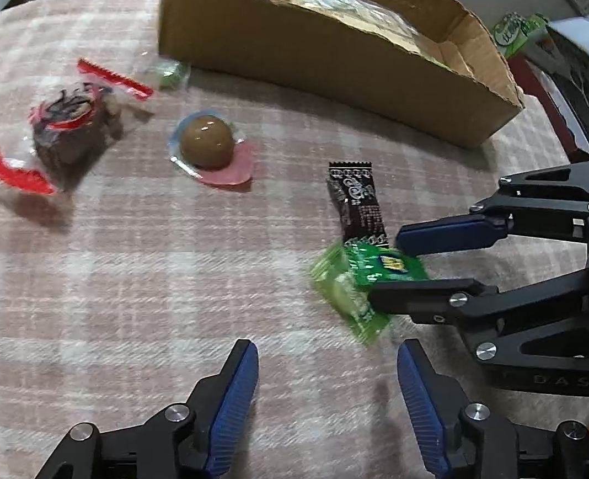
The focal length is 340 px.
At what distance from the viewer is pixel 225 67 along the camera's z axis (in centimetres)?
19.0

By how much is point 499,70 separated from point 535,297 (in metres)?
0.235

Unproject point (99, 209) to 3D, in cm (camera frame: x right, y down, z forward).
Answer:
(-9.2, -1.5, 14.1)

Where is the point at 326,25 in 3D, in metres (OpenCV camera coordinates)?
(0.014, -0.114, 0.155)

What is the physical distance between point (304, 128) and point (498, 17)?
2.860 feet

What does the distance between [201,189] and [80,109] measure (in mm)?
74

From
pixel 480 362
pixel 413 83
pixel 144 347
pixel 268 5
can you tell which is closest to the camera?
pixel 480 362

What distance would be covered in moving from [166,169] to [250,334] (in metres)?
0.091

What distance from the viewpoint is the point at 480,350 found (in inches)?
3.61

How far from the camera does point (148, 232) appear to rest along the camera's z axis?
14.5 centimetres

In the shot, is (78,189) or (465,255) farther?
(465,255)

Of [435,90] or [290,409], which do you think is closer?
[290,409]

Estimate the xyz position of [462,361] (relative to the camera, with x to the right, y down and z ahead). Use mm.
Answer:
(94, 69, 166)

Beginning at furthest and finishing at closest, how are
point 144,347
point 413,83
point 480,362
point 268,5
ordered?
point 413,83, point 268,5, point 144,347, point 480,362

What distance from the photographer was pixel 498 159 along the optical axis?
0.263 metres

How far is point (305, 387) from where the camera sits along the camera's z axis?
138 mm

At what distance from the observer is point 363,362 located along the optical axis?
15.0 cm

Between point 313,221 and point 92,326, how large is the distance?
0.118 meters

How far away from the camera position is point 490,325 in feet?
0.326

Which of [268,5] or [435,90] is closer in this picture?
[268,5]

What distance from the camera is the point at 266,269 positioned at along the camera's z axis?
0.156 m

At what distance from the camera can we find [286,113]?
0.655 ft

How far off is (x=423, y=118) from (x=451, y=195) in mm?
59
